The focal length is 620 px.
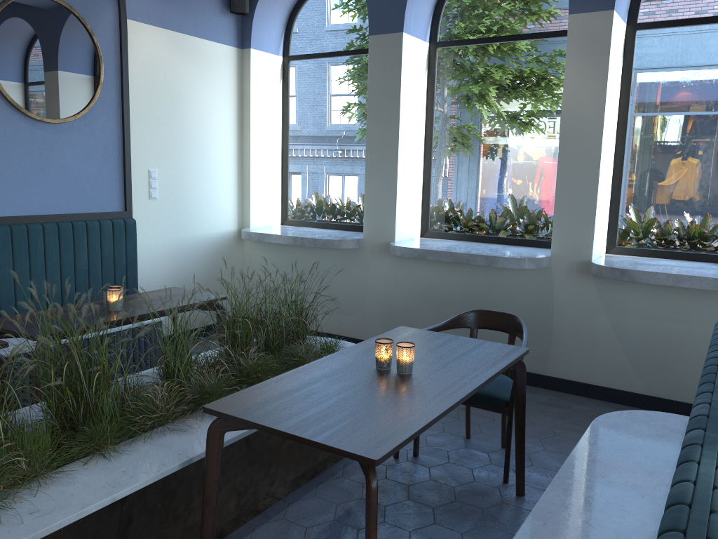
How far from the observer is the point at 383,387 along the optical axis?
93.5 inches

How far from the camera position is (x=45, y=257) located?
4.36 metres

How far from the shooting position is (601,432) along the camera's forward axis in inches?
109

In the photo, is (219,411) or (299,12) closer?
(219,411)

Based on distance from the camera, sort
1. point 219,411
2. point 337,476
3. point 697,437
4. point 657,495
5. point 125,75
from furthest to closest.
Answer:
1. point 125,75
2. point 337,476
3. point 657,495
4. point 219,411
5. point 697,437

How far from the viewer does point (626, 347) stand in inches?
171

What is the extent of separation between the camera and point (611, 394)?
14.5 feet

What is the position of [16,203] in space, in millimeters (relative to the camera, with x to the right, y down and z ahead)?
(-2325, -450, 4221)

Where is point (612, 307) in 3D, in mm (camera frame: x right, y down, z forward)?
(1777, 263, 4359)

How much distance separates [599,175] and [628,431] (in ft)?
6.87

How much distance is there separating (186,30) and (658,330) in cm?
440

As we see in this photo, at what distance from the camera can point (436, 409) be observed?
2167mm

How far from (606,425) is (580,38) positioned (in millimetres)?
2731

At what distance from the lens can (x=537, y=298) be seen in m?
4.64

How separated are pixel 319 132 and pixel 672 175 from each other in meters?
3.18

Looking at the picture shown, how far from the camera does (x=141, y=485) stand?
2176 mm

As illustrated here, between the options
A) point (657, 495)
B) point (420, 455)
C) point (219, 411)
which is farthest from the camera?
point (420, 455)

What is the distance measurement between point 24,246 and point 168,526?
267 centimetres

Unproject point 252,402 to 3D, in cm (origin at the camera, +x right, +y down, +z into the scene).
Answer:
(-38, 47, 219)

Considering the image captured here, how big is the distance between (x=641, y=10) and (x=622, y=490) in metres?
3.65

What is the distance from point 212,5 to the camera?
5.50 m
